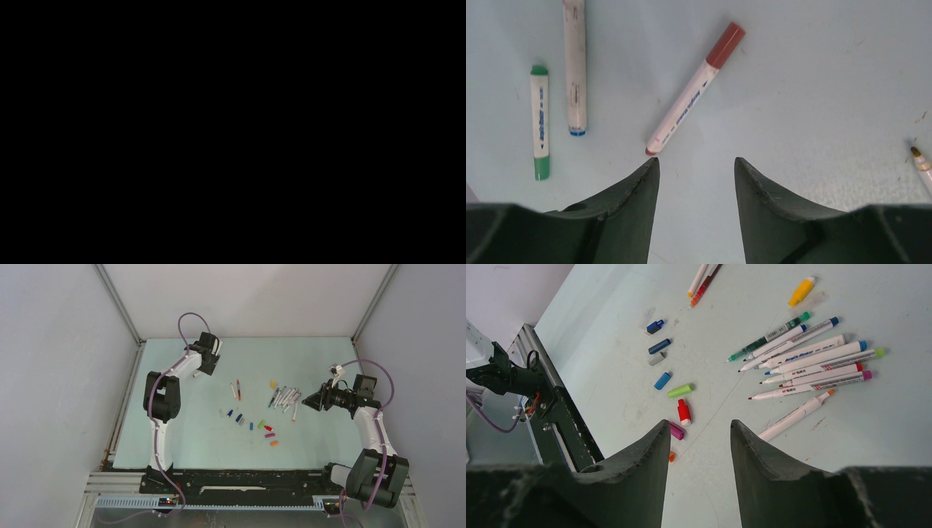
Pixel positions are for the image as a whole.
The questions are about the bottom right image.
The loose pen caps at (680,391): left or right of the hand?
My answer: left.
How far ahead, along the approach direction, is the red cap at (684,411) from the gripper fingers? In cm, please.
The red cap at (684,411): 12.1 cm.
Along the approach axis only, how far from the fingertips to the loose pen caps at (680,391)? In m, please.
About 0.153 m, forward only.
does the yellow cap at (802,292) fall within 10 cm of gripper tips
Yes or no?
no
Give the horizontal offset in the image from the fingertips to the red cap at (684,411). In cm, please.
Estimate: 2.4 cm to the left.
